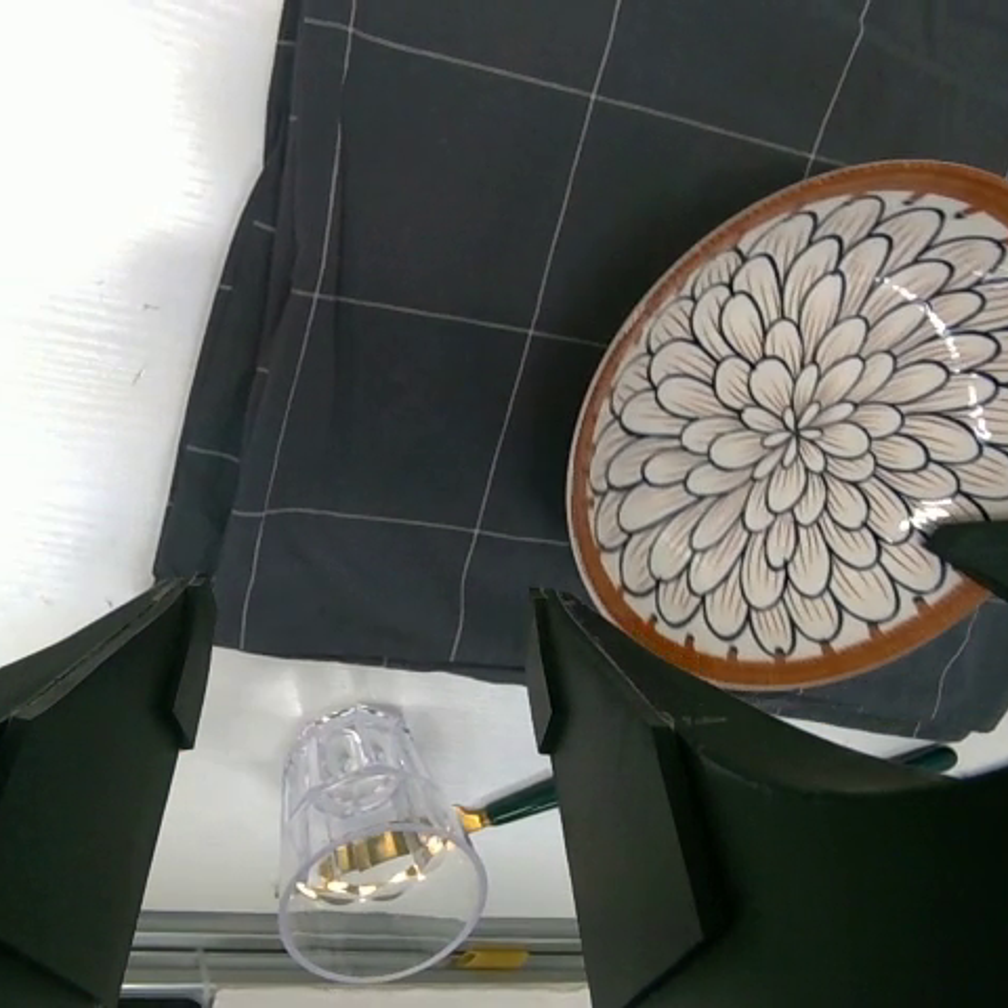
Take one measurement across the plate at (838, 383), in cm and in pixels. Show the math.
Physical span ≈ 19.8 cm
Edges: (817, 177), (817, 683)
Span in the image = 683 - 177 = 506 px
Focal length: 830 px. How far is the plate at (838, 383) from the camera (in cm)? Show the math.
Distance = focal length · physical span / span in the image = 830 · 19.8 / 506 = 32.5 cm
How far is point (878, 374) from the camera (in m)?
0.329
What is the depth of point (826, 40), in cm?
31.1
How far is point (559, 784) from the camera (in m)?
0.128
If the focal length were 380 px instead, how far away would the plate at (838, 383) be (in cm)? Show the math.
Distance = focal length · physical span / span in the image = 380 · 19.8 / 506 = 14.9 cm
